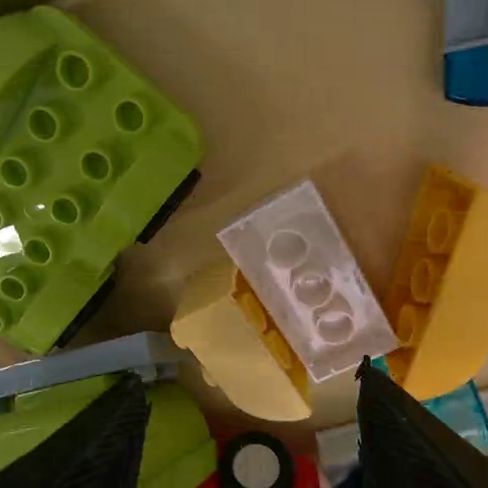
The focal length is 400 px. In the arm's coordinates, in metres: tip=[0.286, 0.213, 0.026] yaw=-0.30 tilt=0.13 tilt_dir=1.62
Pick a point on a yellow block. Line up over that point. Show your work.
Yellow block: pixel (223, 322)
Where the gripper would land: (255, 348)
Error right in the picture ≈ -0.009 m
Error up in the picture ≈ 0.009 m
Picture right, in the arm's axes = (cos(yaw), sin(yaw)) = (cos(-0.30), sin(-0.30)) = (0.955, -0.296)
Picture up, in the arm's axes = (-sin(yaw), cos(yaw)) = (0.296, 0.955)
Move = error right · picture right + error up · picture up = -0.009 · (0.955, -0.296) + 0.009 · (0.296, 0.955) = (-0.006, 0.011) m
Goal = tip + move = (0.286, 0.213) + (-0.006, 0.011) = (0.280, 0.224) m
Distance to move = √((-0.006)² + 0.011²) = 0.013 m
Lined up before the move (within 0.02 m)? 0.013 < 0.02, so yes
